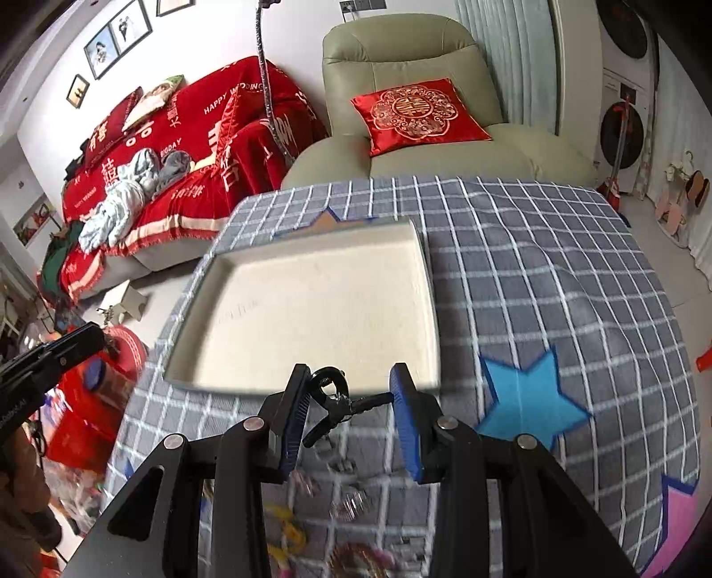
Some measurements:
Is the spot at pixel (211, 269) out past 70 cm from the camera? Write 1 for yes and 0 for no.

0

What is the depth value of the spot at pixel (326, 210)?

Looking through the camera, the spot at pixel (326, 210) is about 43.9 cm away.

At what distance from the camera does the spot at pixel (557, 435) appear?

Looking through the camera, the spot at pixel (557, 435) is about 16.7 cm away.

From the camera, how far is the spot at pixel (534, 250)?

Along the camera's viewing axis, the spot at pixel (534, 250) is 29.0 cm out.

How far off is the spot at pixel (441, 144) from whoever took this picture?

The camera is separated from the spot at pixel (441, 144) by 72.4 cm.

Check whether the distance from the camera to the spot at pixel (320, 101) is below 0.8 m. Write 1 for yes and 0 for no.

0

